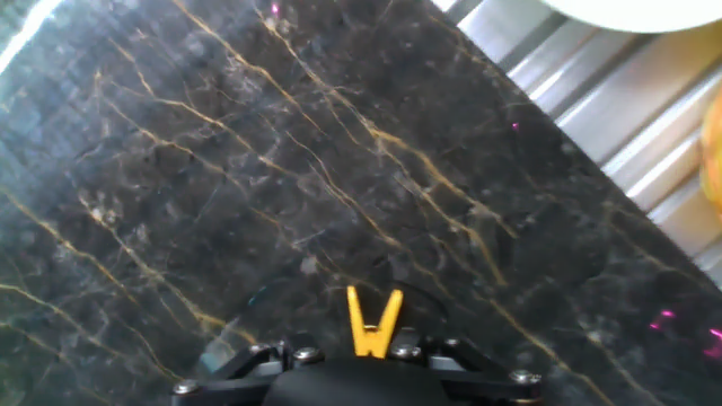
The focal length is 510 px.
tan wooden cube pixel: no tan wooden cube in this image
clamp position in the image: (388, 317)
